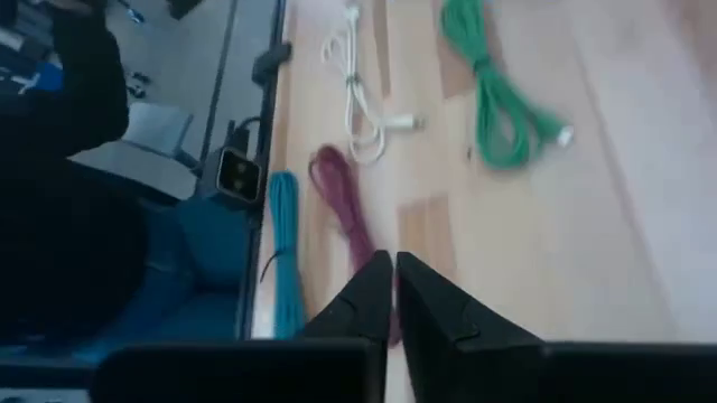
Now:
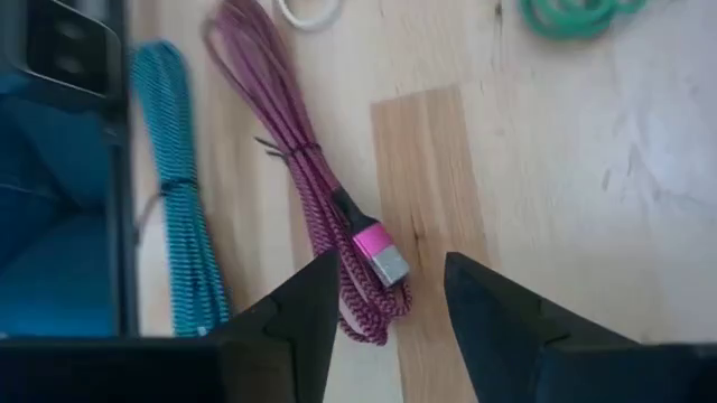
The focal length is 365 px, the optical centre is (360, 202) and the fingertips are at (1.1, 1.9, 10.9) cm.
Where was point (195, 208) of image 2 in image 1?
[294, 265]
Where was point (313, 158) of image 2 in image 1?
[361, 235]
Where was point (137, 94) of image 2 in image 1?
[269, 200]
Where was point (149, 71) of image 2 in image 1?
[278, 188]
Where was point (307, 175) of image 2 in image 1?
[358, 246]
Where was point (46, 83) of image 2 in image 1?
[226, 194]
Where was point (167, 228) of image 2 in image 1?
[276, 277]
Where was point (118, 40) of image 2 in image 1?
[263, 171]
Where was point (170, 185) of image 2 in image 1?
[282, 249]
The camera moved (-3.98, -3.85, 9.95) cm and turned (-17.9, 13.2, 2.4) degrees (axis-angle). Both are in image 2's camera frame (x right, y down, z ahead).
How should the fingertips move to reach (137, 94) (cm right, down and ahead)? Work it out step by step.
In image 1: (269, 200)
Lens distortion: small, but the point shifts too little to triangulate reliably
Depth by eye: about 21.0 cm
Right of the camera: about -13.0 cm
Down from the camera: about -6.3 cm
From the fingertips = (right, down, depth) - fingertips = (-13.0, -6.3, 21.0) - (1.1, 1.9, 10.9) = (-14.1, -8.2, 10.1) cm
Between the fingers? no
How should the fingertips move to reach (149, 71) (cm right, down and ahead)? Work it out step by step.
In image 1: (278, 188)
Lens distortion: small, but the point shifts too little to triangulate reliably
Depth by eye: about 20.7 cm
Right of the camera: about -12.1 cm
Down from the camera: about -7.6 cm
From the fingertips = (right, down, depth) - fingertips = (-12.1, -7.6, 20.7) - (1.1, 1.9, 10.9) = (-13.2, -9.5, 9.8) cm
Between the fingers? no
